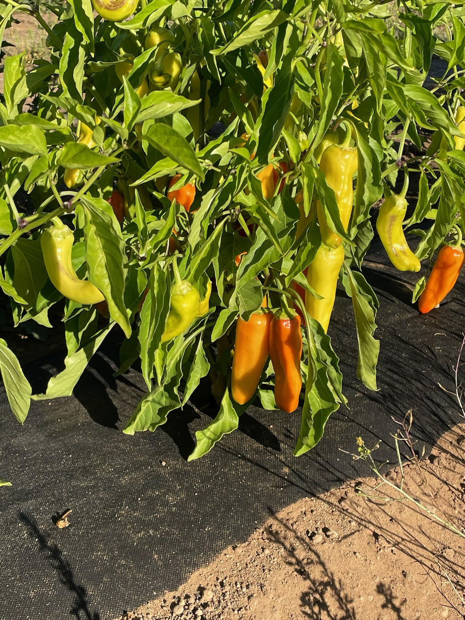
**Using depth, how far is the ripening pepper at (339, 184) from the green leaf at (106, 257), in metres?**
Roughly 0.31 m.

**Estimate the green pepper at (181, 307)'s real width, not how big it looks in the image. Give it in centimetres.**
Roughly 3 cm.

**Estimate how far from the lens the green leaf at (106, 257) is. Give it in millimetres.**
Roughly 879 mm.

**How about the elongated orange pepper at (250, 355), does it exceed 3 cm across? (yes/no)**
Yes.

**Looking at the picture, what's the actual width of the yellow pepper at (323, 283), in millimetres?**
Roughly 38 mm.

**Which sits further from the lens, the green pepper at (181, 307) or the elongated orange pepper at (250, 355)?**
The elongated orange pepper.

